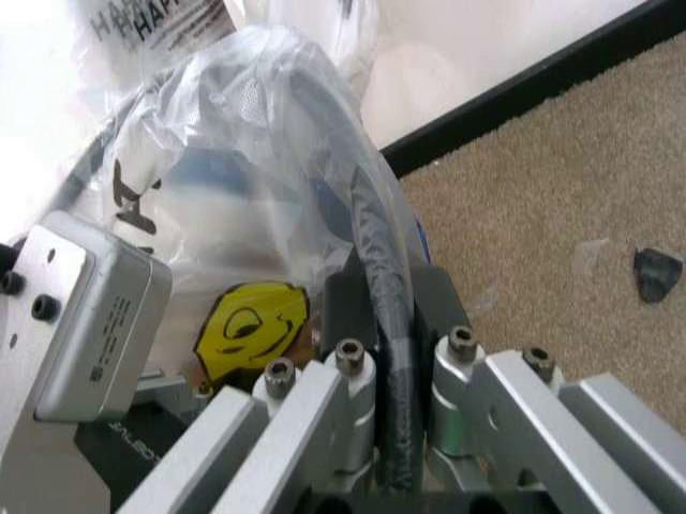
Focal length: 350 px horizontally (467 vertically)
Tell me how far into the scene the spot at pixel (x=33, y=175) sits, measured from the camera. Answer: 18.1 in
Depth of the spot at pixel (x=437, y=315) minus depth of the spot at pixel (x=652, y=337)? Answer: -8.5 in
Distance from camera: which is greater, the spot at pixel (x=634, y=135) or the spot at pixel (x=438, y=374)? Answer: The spot at pixel (x=634, y=135)
